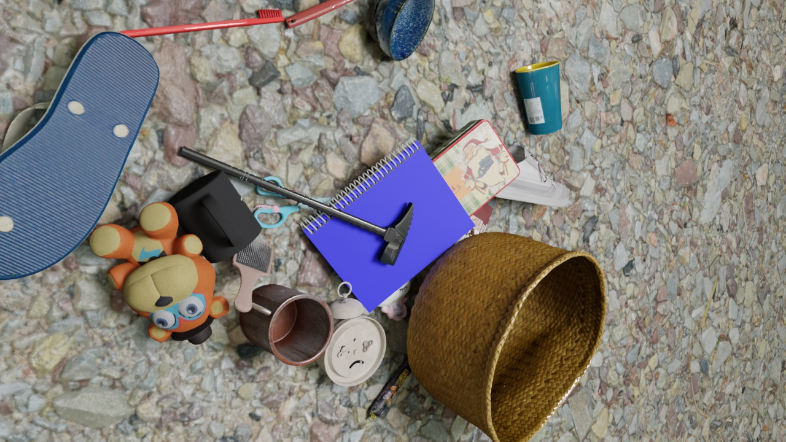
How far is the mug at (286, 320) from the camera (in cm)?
73.1
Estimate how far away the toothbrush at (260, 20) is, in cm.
70.5
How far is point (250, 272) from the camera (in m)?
0.695
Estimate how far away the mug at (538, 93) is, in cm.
103.2
